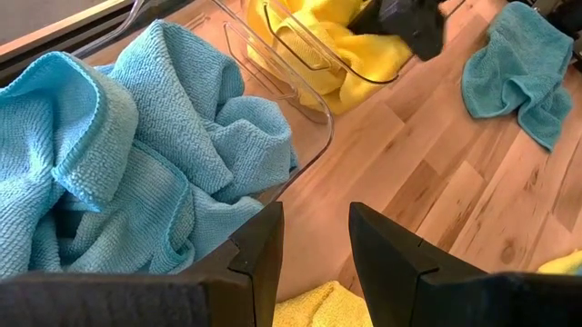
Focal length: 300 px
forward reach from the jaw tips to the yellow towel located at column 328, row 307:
9.7 cm
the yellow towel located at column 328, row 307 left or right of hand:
Right
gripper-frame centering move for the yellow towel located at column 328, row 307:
Right: 2.0 cm, then down: 14.2 cm
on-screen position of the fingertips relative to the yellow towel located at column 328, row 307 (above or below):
Above
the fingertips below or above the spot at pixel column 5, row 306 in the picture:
Above
